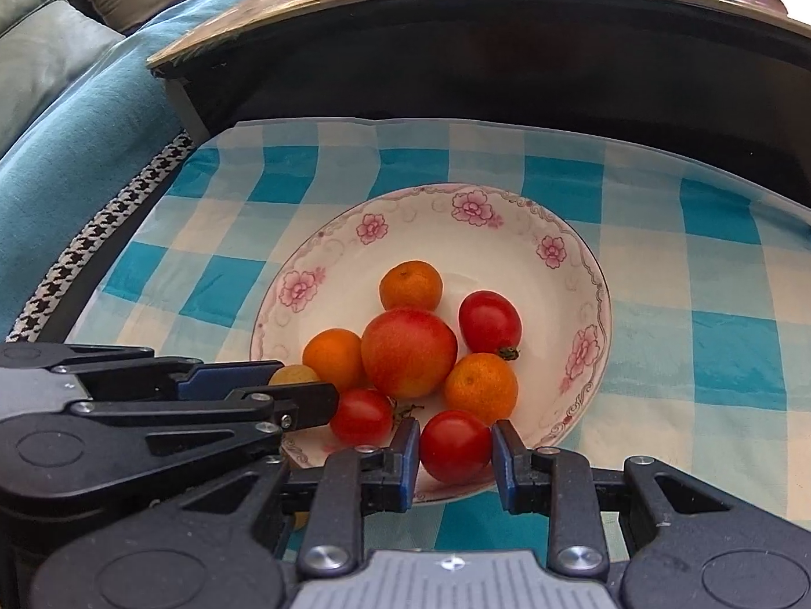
<question>How far should the jaws open to grab the big red-orange fruit at [408, 350]?</question>
<answer>0.044 m</answer>
<question>Estimate how far from the lens the dark table at [506, 13] is.</question>
<answer>0.196 m</answer>
<question>Estimate the distance that separates the red cherry tomato at [455, 445] and the dark table at [506, 13].</question>
<answer>0.229 m</answer>
